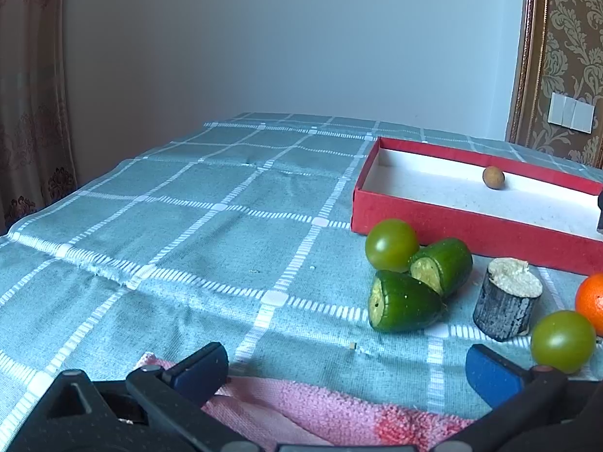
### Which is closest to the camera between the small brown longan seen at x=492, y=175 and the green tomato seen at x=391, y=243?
the green tomato

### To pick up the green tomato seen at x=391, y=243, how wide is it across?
29 mm

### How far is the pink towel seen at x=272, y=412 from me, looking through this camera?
128 mm

